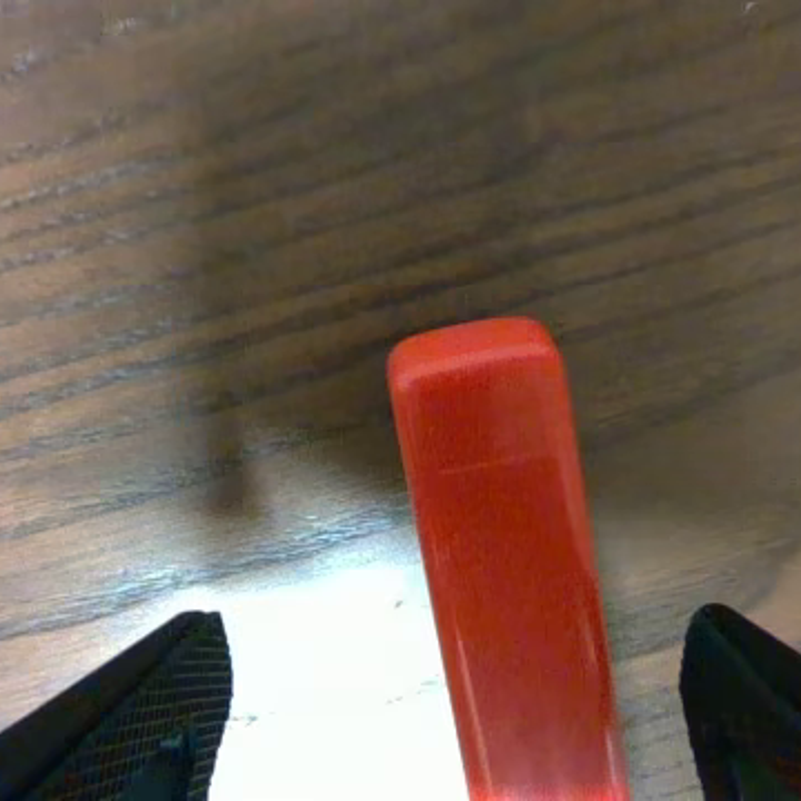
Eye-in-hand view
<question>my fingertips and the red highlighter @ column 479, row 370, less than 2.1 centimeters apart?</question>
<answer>No.</answer>
